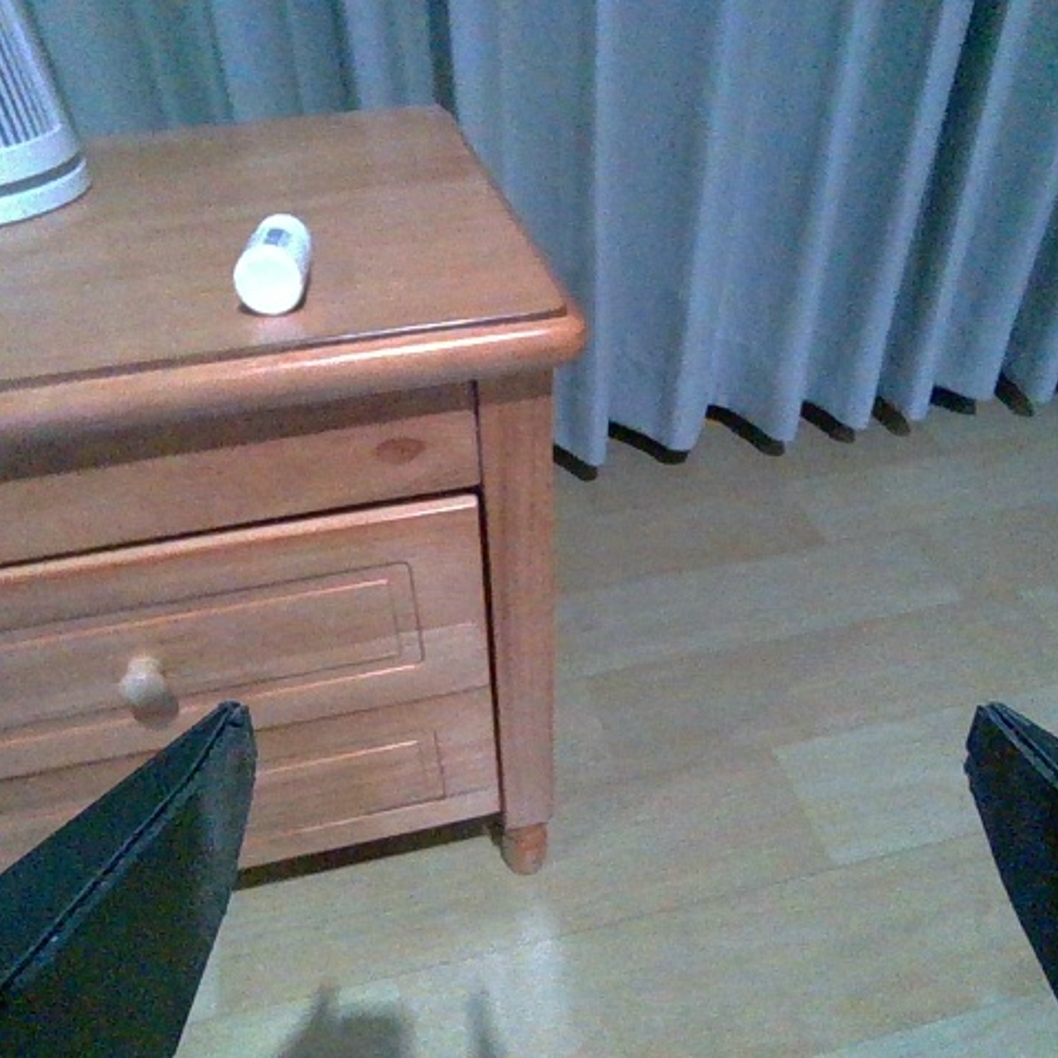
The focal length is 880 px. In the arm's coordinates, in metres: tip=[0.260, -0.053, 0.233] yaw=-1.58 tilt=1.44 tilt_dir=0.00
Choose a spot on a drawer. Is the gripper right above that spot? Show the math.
Drawer: pixel (137, 640)
Where the gripper would land: below the picture
Gap right in the picture ≈ -0.229 m
Gap up in the picture ≈ 0.263 m
Picture right, in the arm's axes = (cos(yaw), sin(yaw)) = (cos(-1.58), sin(-1.58)) = (-0.009, -1.000)
Picture up, in the arm's axes = (-sin(yaw), cos(yaw)) = (1.000, -0.009)
Move = gap right * picture right + gap up * picture up = -0.229 * (-0.009, -1.000) + 0.263 * (1.000, -0.009) = (0.265, 0.227) m
New position = tip + move = (0.260, -0.053) + (0.265, 0.227) = (0.525, 0.174) m
Distance to move = sqrt(0.265^2 + 0.227^2) = 0.349 m
Lined up (within 0.02 m)? 0.349 >= 0.02, so no
